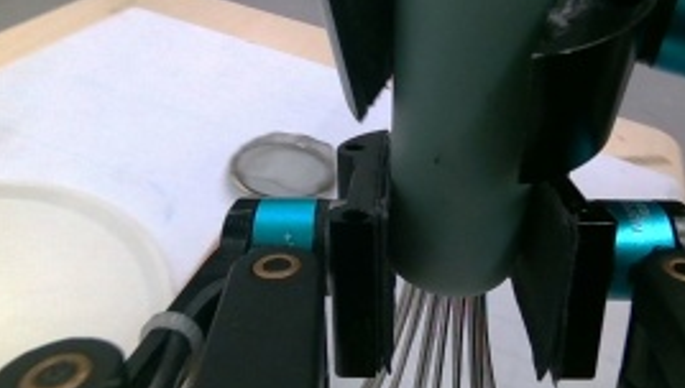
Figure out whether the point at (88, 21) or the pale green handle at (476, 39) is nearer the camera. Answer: the pale green handle at (476, 39)
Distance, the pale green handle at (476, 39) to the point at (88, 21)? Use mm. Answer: 534 mm
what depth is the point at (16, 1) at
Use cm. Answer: 182.2 cm
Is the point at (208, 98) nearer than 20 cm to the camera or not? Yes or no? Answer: no
